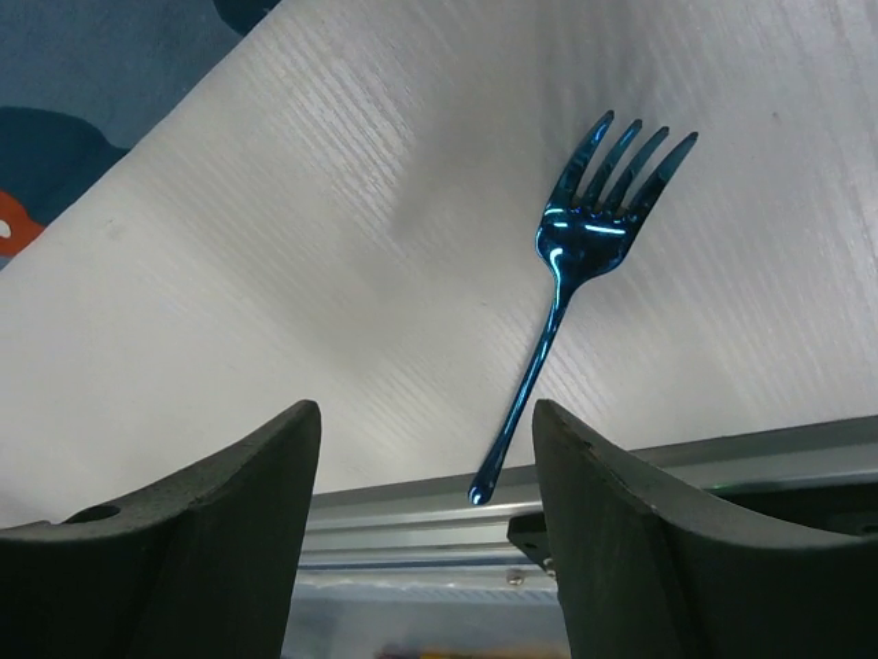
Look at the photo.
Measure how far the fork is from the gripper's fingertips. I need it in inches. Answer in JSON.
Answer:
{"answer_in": 2.5}
